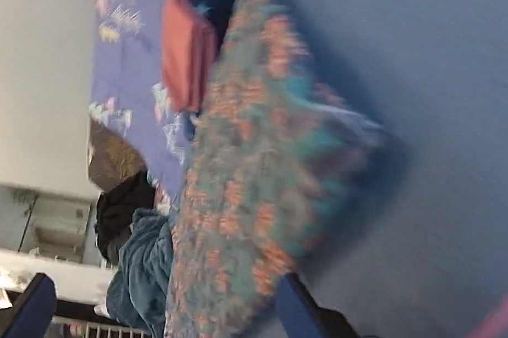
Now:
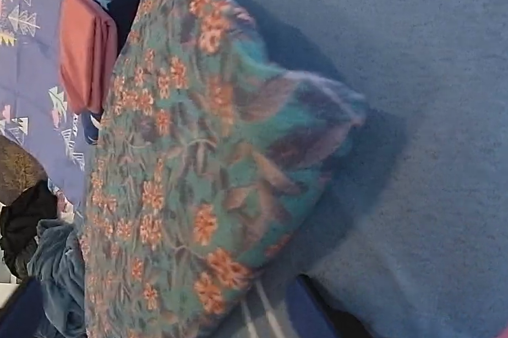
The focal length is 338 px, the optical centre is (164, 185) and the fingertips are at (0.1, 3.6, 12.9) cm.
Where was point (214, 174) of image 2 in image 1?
[275, 178]
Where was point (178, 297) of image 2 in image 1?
[240, 281]
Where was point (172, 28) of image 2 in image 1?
[251, 50]
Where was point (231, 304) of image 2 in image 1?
[277, 287]
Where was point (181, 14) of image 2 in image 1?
[257, 39]
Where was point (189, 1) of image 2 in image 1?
[263, 29]
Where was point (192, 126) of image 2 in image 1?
[264, 137]
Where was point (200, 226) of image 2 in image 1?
[258, 220]
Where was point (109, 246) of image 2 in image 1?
[195, 236]
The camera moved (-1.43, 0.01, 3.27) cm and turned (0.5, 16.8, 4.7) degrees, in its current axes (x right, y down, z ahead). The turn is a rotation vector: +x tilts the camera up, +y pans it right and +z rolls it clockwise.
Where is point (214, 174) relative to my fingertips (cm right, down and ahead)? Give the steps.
In image 1: (275, 178)
Lens distortion: too large to triangulate
Depth: about 13.5 cm
Right of the camera = (x - centre x) * depth / focal length = (214 - 164) * 13.5 / 338 = 2.0 cm
Down from the camera = (y - centre y) * depth / focal length = (174 - 185) * 13.5 / 338 = -0.4 cm
From the fingertips = (right, down, depth) - fingertips = (2.0, -0.4, 13.5) - (0.1, 3.6, 12.9) = (1.9, -4.0, 0.6) cm
Is that point where the fingertips would close? no
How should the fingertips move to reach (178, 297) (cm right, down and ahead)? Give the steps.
In image 1: (240, 281)
Lens distortion: too large to triangulate
Depth: about 16.9 cm
Right of the camera: about 0.7 cm
Down from the camera: about 5.9 cm
From the fingertips = (right, down, depth) - fingertips = (0.7, 5.9, 16.9) - (0.1, 3.6, 12.9) = (0.6, 2.3, 4.0) cm
Is that point where the fingertips would close? no
